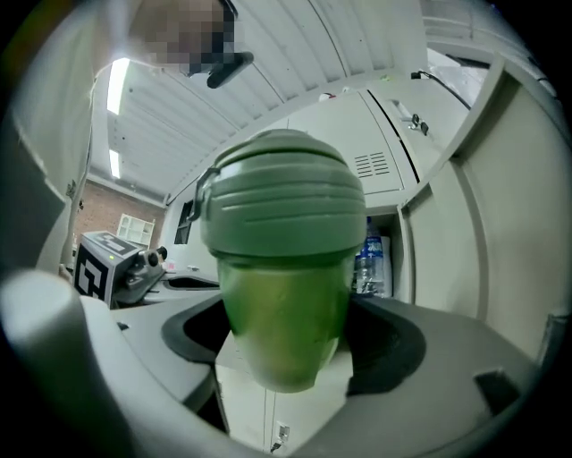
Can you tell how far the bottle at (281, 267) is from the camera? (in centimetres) 4.7cm
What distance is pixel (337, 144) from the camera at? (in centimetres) 31.0cm
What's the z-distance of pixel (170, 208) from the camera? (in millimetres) 3248mm
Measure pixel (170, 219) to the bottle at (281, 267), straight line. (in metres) 4.252m
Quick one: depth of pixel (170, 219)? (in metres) 2.949m
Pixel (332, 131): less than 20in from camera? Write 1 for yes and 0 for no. 1
